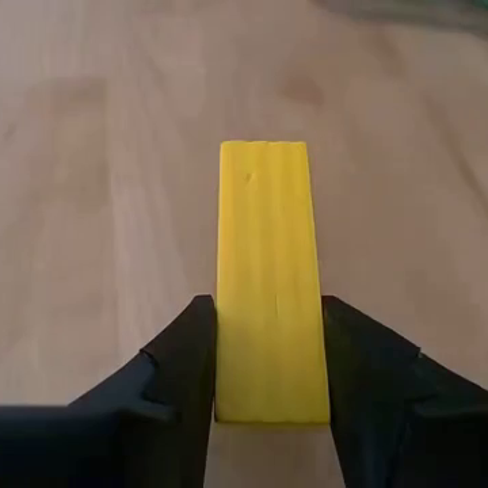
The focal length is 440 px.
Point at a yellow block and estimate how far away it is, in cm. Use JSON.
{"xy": [271, 377], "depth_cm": 9.0}
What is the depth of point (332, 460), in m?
0.119
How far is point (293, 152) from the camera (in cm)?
11.7
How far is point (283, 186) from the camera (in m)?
0.112
